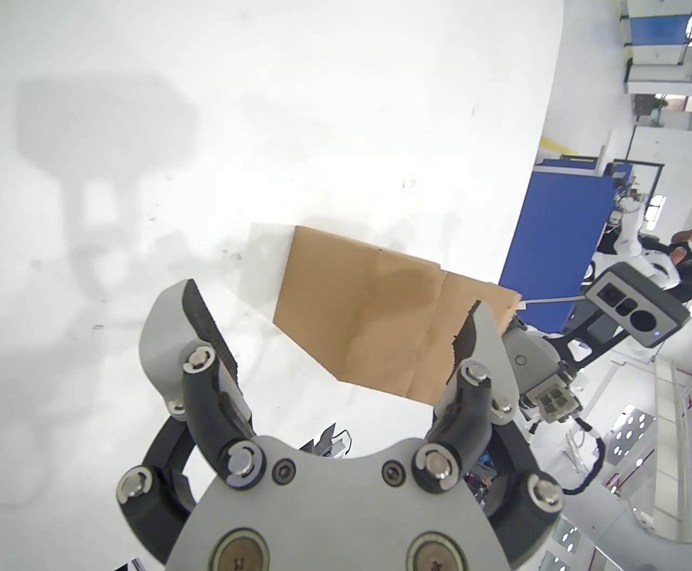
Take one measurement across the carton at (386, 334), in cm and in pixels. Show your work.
Real size ≈ 8.4 cm
Opposite edges: (371, 388), (409, 255)
Apparent size = √((409 - 371)² + (388 - 255)²) = 138 px
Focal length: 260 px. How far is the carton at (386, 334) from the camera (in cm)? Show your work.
Distance = focal length × real size / apparent size = 260 × 8.4 / 138 = 15.8 cm
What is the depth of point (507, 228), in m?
0.50
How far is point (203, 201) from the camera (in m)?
0.14
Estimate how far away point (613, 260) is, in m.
1.71
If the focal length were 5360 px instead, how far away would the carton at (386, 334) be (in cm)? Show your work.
Distance = focal length × real size / apparent size = 5360 × 8.4 / 138 = 326.3 cm
